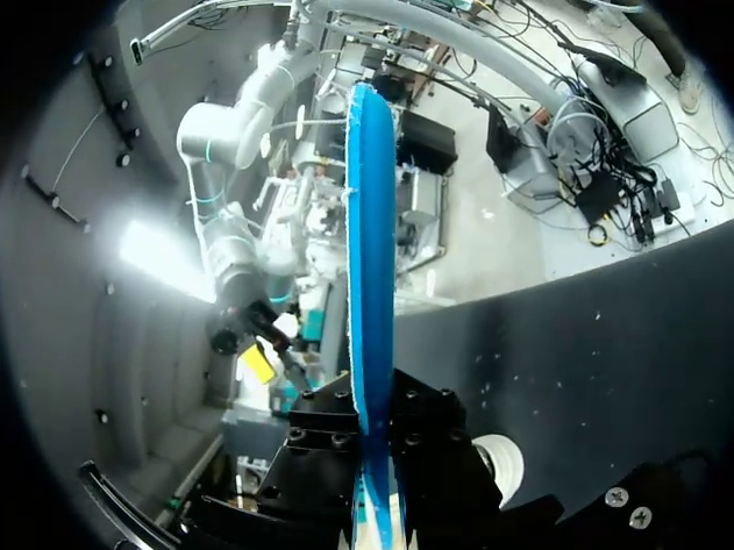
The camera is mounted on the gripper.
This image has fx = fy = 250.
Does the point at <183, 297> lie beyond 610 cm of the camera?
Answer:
no
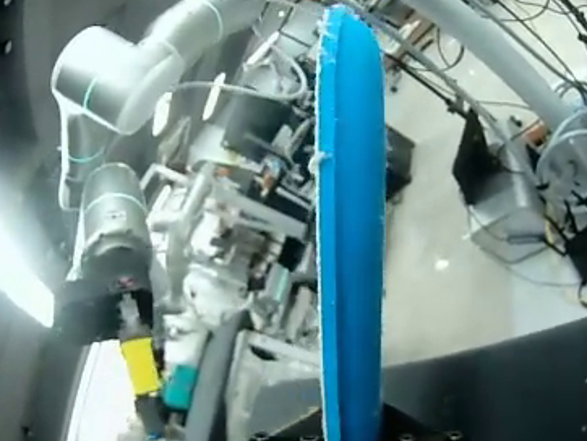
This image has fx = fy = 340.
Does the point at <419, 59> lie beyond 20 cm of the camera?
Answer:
yes
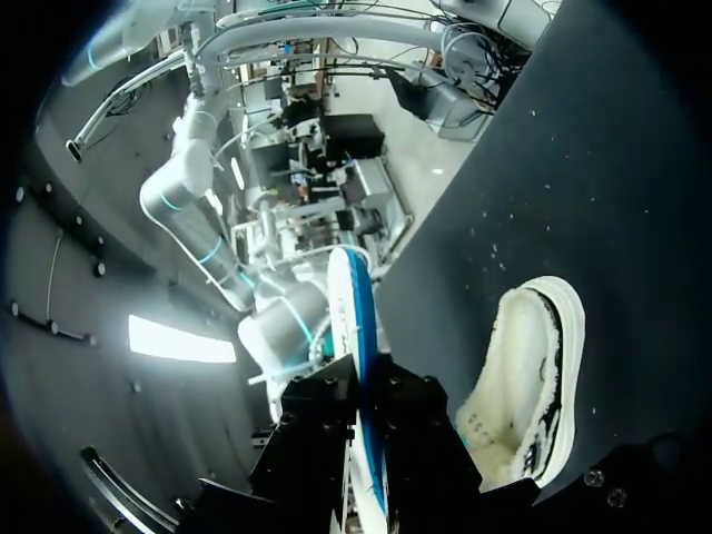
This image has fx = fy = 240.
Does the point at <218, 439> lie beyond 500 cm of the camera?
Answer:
no
